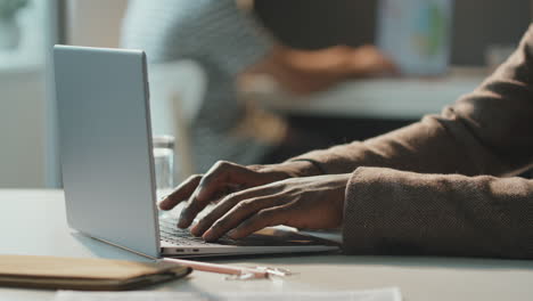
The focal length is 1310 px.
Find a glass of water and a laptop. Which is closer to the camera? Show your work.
Glass of water: at (164, 163), depth ≈ 182.9 cm
Laptop: at (129, 162), depth ≈ 144.6 cm
Comparison: 144.6 < 182.9
Answer: laptop
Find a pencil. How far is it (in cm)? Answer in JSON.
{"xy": [218, 268], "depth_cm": 140.6}
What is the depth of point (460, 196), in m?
1.511
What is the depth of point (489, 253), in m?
1.507
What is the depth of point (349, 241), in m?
1.515
